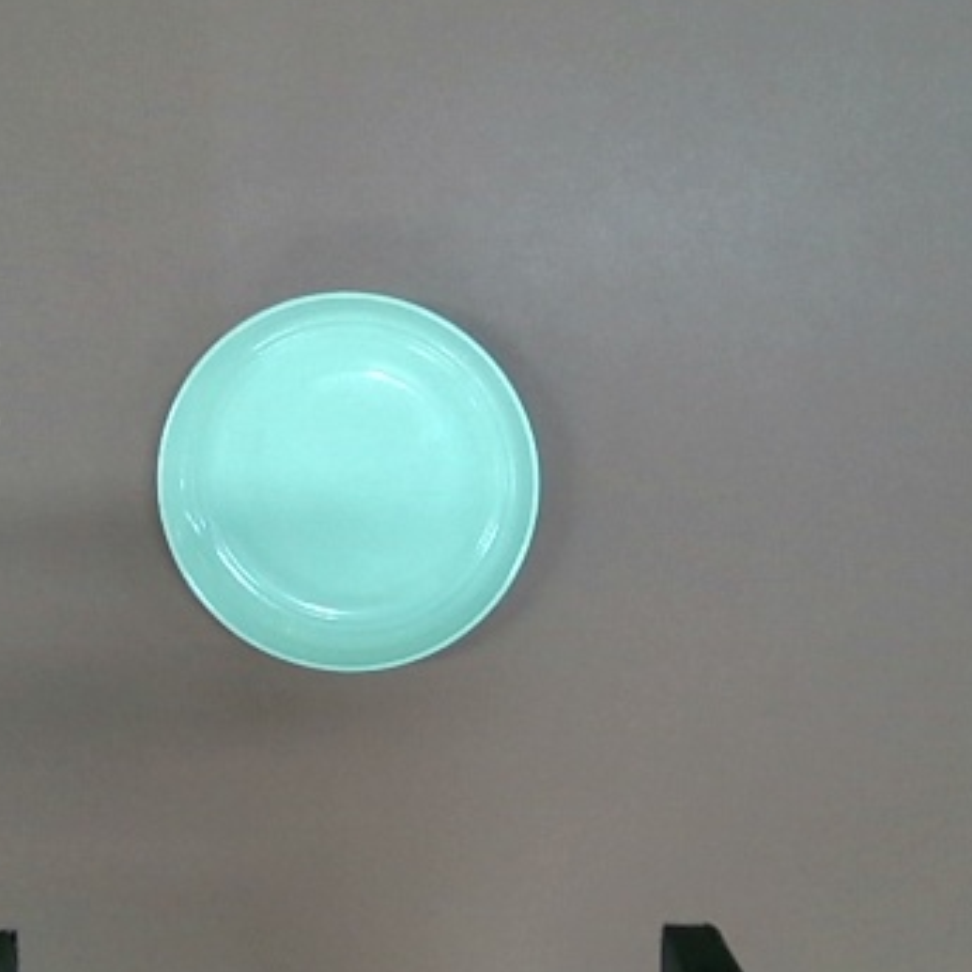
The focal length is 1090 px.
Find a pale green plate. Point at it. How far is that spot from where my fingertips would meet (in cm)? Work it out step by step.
Where the fingertips would meet: at (340, 948), depth ≈ 16.4 cm
Pale green plate: at (347, 483), depth ≈ 58.6 cm
Forward = object depth - fingertip depth = 58.6 - 16.4 = 42.2 cm
Right of the fingertips ≈ -2.4 cm
Down from the fingertips ≈ -9.6 cm
Distance = sqrt(forward^2 + right^2 + down^2) = sqrt(42.2^2 + (-2.4)^2 + (-9.6)^2) = 43.3 cm
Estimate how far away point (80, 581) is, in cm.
60.5
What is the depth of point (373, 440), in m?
0.58
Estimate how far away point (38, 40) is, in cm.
55.5
